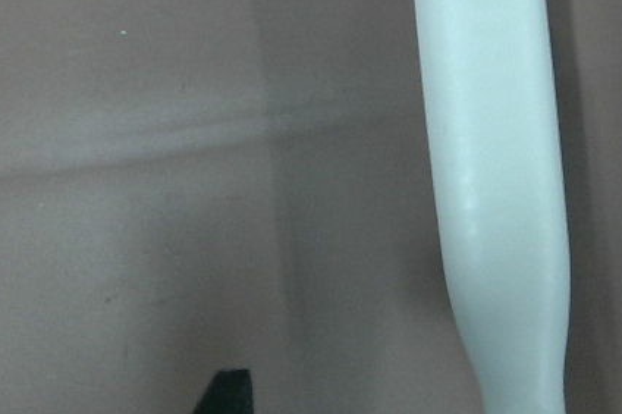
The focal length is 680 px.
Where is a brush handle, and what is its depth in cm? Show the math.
Location: (489, 153)
Opposite edges: (435, 190), (562, 178)
Span in the image = sqrt((562 - 435)^2 + (190 - 178)^2) = 128 px
Real span ≈ 3.8 cm
Depth = focal length * real span / span in the image = 680 * 3.8 / 128 = 20.2 cm
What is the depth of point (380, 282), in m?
0.26
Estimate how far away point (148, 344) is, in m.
0.26
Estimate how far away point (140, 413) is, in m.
0.26
